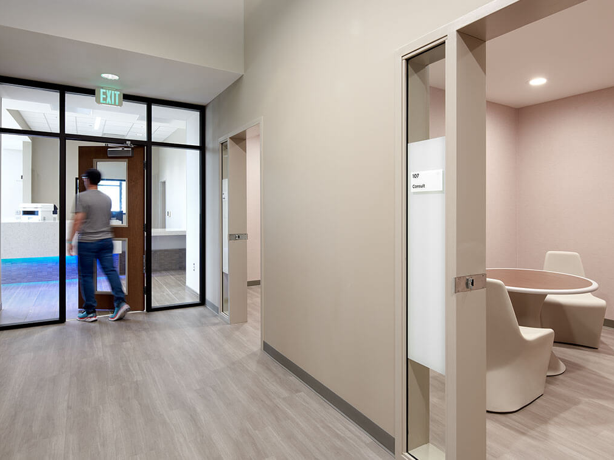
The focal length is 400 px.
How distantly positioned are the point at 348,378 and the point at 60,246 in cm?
364

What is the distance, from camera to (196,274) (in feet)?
18.3

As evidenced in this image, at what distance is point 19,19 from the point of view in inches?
121

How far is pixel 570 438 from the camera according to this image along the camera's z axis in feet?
7.10

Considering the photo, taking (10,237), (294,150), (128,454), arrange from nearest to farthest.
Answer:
(128,454) → (294,150) → (10,237)

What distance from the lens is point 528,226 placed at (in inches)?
204

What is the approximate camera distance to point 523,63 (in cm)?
367

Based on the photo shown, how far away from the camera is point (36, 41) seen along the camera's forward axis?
10.8 feet

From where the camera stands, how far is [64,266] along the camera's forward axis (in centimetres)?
439

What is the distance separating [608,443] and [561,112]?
399 cm

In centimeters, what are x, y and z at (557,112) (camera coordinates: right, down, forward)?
(307, -144, 482)

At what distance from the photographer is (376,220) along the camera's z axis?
212 cm

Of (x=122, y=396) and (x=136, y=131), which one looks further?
(x=136, y=131)

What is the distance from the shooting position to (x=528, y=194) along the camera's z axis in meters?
5.16

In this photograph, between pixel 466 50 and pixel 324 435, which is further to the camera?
pixel 324 435

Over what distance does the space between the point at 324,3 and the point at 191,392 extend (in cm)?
274

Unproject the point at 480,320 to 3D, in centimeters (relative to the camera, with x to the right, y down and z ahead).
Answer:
(79, 41, 181)

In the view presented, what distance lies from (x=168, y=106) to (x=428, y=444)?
4.60 meters

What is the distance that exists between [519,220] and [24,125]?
749 cm

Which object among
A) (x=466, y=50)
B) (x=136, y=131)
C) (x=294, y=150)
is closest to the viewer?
(x=466, y=50)

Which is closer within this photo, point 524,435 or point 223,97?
point 524,435

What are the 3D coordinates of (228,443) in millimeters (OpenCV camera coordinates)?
(-416, 1138, 2127)

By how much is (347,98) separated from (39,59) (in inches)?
119
